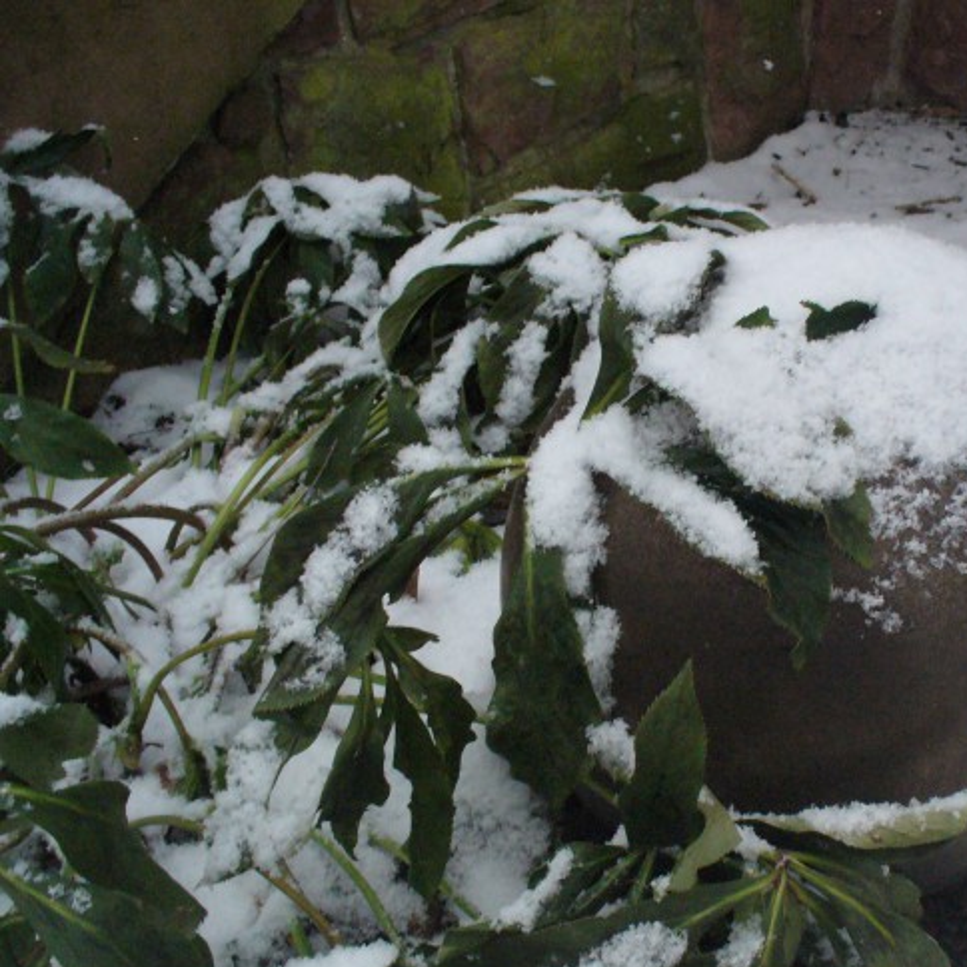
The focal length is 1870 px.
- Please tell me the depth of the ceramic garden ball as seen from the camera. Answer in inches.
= 40.6
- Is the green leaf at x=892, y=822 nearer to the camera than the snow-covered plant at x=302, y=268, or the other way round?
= green leaf
